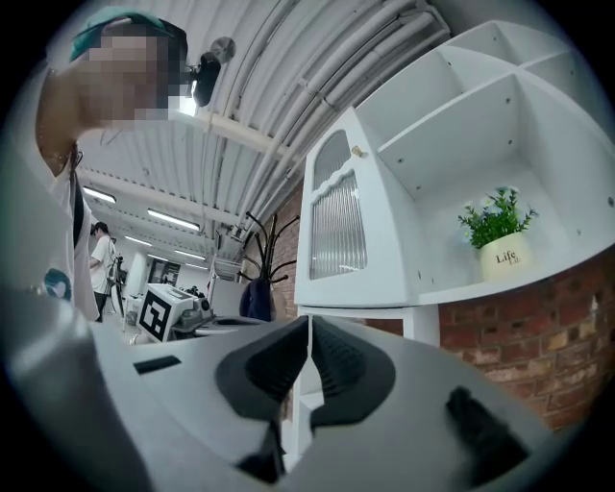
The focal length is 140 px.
Seen from the camera, the small rounded knob at <357, 151> lies at a depth of 0.30 meters.
The photo places the spot at pixel <184, 318> at a depth of 0.15 meters.
As the crow flies, the spot at pixel <249, 239> to the small rounded knob at <357, 151> is 3.40 meters.
The spot at pixel <192, 234> and the spot at pixel <269, 209> sit about 3.35 meters from each other.
Seen from the camera, the spot at pixel <192, 234> lies further off than the spot at pixel <269, 247> by about 2.95 meters.
